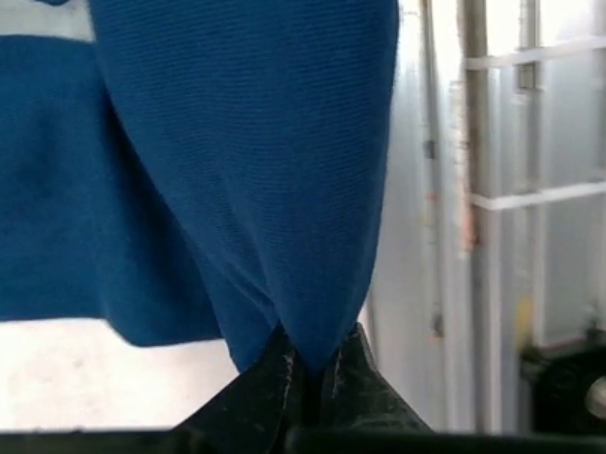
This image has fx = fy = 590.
Q: Which is at a greater distance from the camera, the surface at (474, 218) or the surface at (198, 309)?
A: surface at (474, 218)
Q: Relative to the camera, is the surface at (23, 56) farther off than the surface at (519, 77)?
A: No
Q: Please estimate how far the surface at (519, 77) lies from the surface at (72, 241). [cm] Number only.
A: 14.8
Q: What's the camera's distance to the surface at (72, 241) in cm? Number only.
A: 15.8
Q: For the surface at (53, 32) and the surface at (437, 336), which is farther from the camera?
A: surface at (437, 336)
Q: Tell me the distance between the surface at (198, 309) and the surface at (23, 56). [cm] Number only.
A: 7.3
Q: How far from the surface at (474, 218) is the surface at (53, 32) in cm? Number only.
A: 14.8
